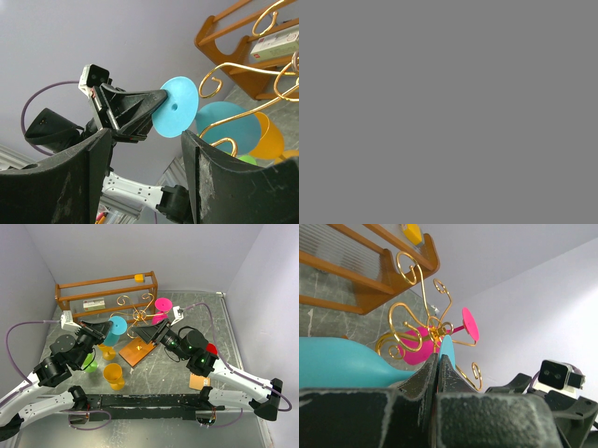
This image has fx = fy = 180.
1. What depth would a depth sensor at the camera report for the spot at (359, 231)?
0.591 m
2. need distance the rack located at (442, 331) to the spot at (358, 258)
0.354 m
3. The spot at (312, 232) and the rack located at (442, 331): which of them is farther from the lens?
The spot at (312, 232)
